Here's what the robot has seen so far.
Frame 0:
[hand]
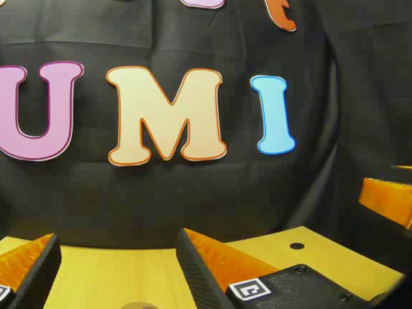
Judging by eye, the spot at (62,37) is 47 centimeters from the camera.
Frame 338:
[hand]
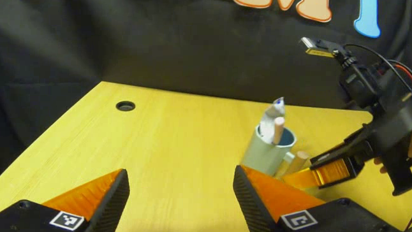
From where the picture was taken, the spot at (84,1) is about 39 centimeters away.
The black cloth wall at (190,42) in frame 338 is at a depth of 53 centimeters.
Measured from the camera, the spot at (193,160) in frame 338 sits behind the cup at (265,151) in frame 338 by 7 centimeters.
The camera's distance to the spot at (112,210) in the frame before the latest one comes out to 61 centimeters.
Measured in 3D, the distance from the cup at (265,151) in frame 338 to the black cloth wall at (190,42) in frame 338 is 39 centimeters.
